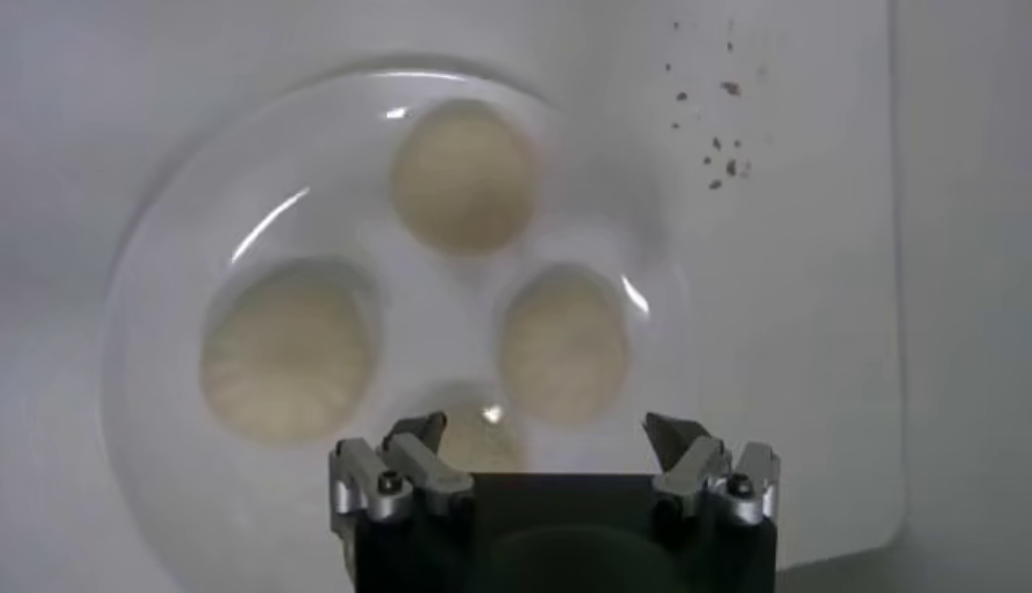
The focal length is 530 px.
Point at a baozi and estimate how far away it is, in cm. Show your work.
Position in the image: (291, 353)
Edge pixels: (289, 263), (289, 445)
Span in the image = 445 − 263 = 182 px
Physical span ≈ 9.9 cm
Depth = focal length × physical span ÷ span in the image = 530 × 9.9 ÷ 182 = 28.8 cm
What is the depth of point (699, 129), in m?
0.35
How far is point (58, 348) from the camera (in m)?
0.26
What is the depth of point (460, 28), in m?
0.31
